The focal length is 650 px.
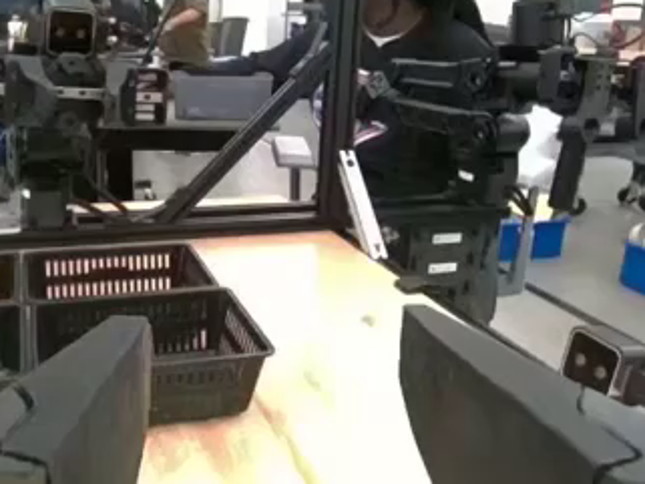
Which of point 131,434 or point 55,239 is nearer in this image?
point 131,434

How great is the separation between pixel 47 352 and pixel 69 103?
0.781 ft

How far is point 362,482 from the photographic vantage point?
0.392 metres

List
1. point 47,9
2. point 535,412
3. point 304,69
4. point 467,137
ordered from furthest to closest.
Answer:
point 467,137 → point 304,69 → point 47,9 → point 535,412

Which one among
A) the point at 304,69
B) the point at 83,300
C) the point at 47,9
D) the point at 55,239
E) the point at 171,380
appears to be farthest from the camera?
the point at 304,69

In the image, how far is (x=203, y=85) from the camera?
1246 mm

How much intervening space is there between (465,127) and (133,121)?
502mm

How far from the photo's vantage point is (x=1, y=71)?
0.523m

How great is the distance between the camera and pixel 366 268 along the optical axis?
0.737 metres

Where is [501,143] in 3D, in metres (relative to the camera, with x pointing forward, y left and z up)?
(0.926, -0.236, 0.134)

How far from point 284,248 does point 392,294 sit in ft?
0.535

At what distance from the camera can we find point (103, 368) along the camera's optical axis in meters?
0.077

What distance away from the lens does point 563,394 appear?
0.080 m

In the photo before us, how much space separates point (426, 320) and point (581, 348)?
44.2 cm

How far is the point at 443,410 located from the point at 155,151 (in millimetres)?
1194

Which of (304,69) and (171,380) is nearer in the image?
(171,380)

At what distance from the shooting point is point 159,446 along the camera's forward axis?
400mm

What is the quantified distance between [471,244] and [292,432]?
58.4 centimetres

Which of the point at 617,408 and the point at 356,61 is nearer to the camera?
the point at 617,408

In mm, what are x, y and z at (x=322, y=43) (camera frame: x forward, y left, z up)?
(793, 2, 242)

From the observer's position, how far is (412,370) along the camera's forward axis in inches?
4.06

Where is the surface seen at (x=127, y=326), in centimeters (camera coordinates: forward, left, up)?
(9.2, 2.8, -1.2)

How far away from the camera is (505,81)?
0.935 meters
